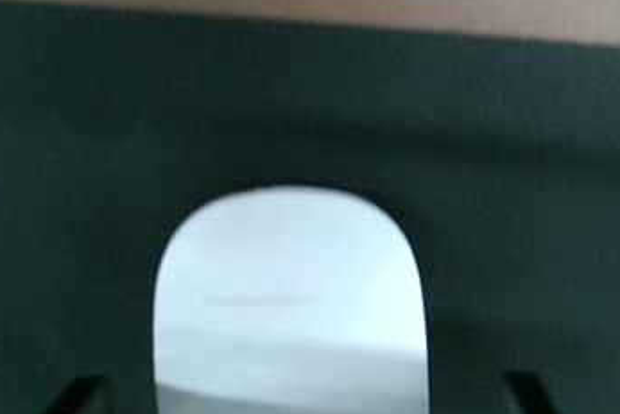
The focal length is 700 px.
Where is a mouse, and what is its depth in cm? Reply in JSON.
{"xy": [291, 357], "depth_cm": 14.7}
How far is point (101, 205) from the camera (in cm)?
15.6
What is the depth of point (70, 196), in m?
0.156
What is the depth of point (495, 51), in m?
0.145
